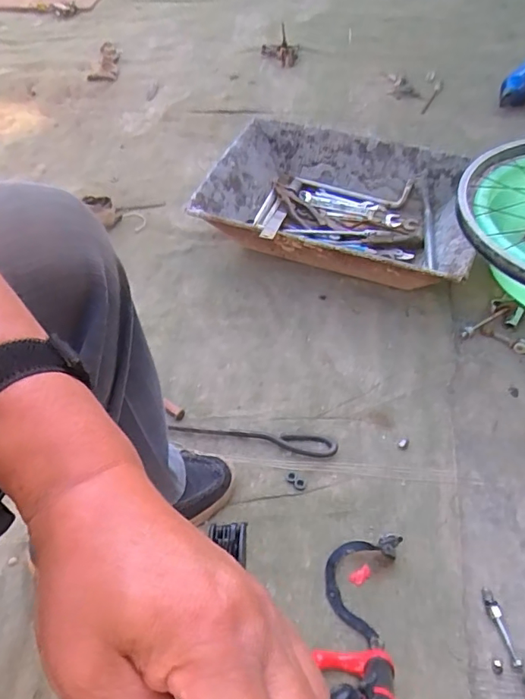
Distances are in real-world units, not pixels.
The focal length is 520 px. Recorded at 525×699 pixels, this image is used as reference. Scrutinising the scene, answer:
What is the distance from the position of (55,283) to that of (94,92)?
4.206 ft

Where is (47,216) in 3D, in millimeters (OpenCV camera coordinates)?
(-141, -87, 339)

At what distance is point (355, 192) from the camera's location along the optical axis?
0.993 metres

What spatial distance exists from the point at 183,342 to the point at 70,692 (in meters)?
0.710

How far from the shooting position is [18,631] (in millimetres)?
612

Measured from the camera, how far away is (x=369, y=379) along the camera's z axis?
30.98 inches

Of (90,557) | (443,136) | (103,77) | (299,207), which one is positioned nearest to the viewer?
(90,557)

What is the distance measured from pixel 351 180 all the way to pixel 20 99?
977 millimetres

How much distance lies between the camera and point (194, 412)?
0.791 meters

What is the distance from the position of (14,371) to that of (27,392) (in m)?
0.012

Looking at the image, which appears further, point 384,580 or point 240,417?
point 240,417

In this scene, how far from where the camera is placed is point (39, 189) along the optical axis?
1.152 ft

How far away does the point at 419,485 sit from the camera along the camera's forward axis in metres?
0.691

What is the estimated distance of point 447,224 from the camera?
2.905 feet

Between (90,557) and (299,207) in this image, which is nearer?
(90,557)

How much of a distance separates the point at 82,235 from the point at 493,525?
0.592m

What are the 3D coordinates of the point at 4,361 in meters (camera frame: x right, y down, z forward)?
(-0.115, 0.005, 0.230)

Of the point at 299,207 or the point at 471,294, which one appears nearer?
the point at 471,294

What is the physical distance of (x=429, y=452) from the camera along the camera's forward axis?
71.7 centimetres

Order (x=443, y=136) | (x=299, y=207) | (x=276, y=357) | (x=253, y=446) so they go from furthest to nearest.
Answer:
(x=443, y=136) > (x=299, y=207) > (x=276, y=357) > (x=253, y=446)

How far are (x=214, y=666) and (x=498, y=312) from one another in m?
0.769

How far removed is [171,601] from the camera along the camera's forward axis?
6.99 inches

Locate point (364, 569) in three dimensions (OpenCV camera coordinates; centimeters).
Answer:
(12.4, 26.9, 63.1)
